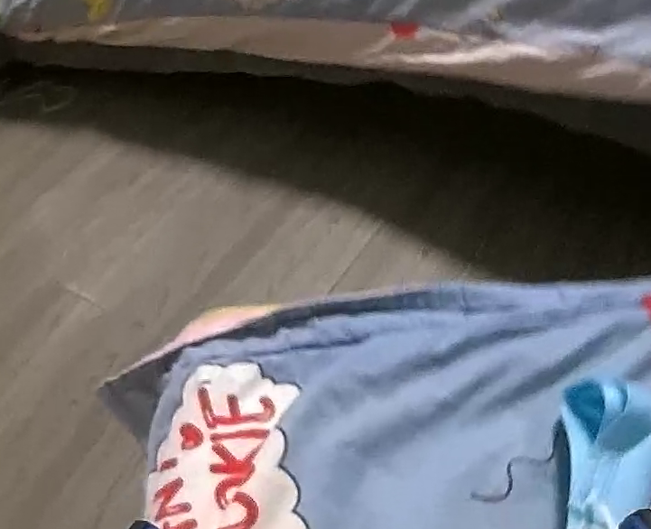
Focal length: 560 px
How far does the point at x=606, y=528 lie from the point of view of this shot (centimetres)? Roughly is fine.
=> 18
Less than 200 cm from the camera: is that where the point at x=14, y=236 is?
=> Yes
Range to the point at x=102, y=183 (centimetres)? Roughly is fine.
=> 86
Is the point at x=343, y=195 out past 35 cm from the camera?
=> Yes
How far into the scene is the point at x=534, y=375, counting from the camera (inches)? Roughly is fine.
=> 10
